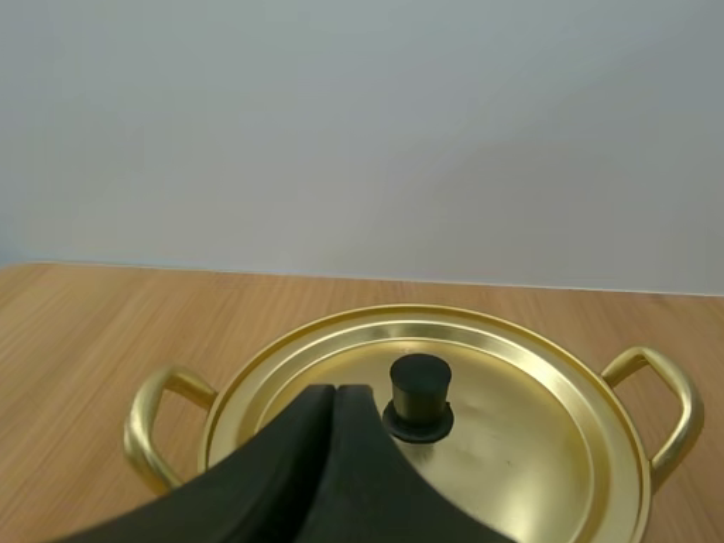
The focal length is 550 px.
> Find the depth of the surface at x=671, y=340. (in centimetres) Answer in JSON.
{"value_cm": 37.1}
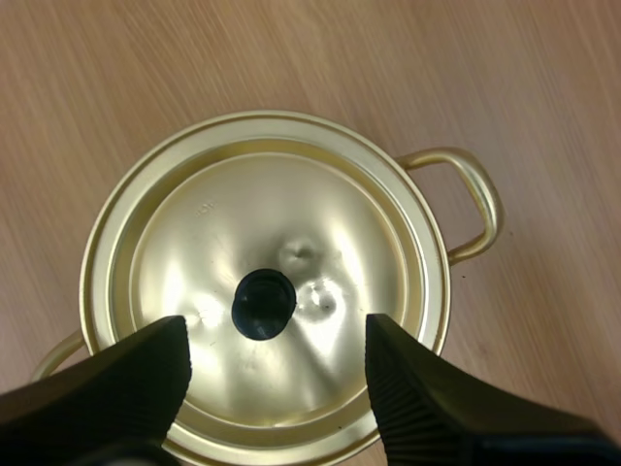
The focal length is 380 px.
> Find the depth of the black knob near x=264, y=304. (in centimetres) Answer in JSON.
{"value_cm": 15.0}
